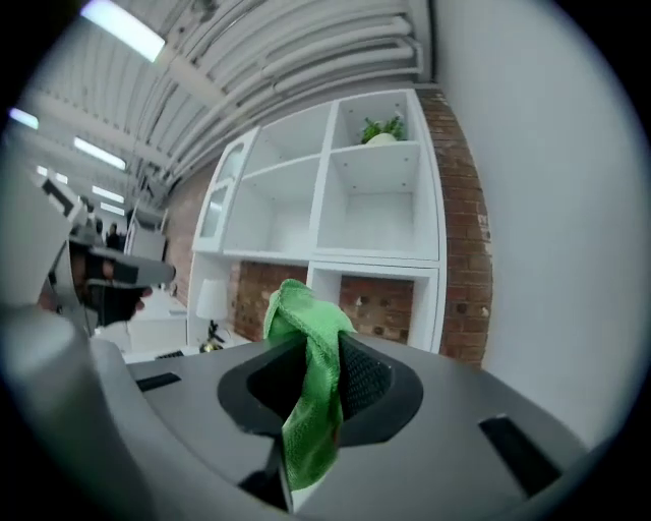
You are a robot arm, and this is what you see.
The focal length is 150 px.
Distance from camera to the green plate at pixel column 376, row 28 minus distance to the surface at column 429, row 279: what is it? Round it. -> I can't tell, because I don't see any green plate.
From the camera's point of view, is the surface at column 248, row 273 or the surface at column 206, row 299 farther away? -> Looks like the surface at column 248, row 273.
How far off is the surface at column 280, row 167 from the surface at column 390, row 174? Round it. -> Around 0.38 m, point to point.
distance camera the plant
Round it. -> Approximately 0.40 m.
